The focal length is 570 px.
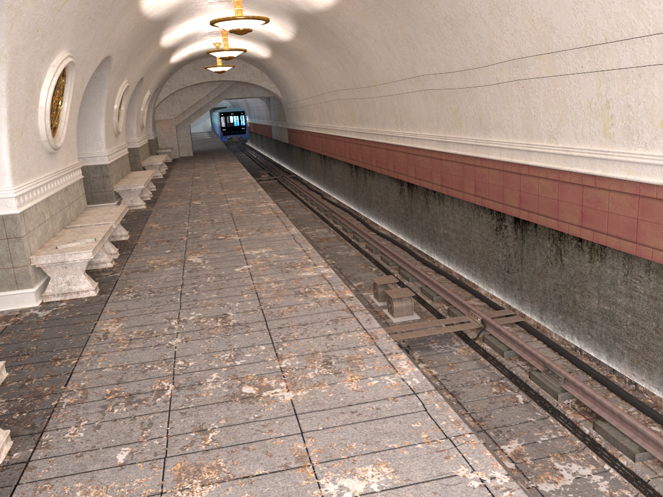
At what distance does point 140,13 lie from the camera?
30.6 ft

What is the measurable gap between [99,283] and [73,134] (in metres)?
2.97

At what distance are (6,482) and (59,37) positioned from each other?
5.10m

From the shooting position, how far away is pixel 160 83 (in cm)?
2096

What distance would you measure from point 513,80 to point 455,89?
162 cm

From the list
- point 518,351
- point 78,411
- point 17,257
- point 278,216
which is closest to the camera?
point 78,411

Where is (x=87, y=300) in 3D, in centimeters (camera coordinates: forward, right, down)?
(598, -254, 54)

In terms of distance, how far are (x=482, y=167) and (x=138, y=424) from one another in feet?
19.4

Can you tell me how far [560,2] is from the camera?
5275 mm

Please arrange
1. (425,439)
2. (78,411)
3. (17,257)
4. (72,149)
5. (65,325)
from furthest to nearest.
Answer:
(72,149) > (17,257) > (65,325) > (78,411) > (425,439)

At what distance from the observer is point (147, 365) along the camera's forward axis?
14.2 feet

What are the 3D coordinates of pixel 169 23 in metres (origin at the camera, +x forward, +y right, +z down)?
(12.02, -3.39, -4.71)

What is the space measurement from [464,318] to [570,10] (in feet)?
12.2

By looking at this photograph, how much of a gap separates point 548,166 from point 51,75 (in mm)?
5665

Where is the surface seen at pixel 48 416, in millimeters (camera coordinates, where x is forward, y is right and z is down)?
(3665, -1804, 1072)

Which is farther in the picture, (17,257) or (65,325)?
(17,257)

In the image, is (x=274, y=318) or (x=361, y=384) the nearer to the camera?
(x=361, y=384)

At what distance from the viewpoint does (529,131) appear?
6650 millimetres

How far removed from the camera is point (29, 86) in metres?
5.97

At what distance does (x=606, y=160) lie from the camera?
5.44m

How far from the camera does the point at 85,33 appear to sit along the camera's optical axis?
7.36 meters

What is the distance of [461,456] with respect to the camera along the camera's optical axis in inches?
117

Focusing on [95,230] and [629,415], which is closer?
[629,415]
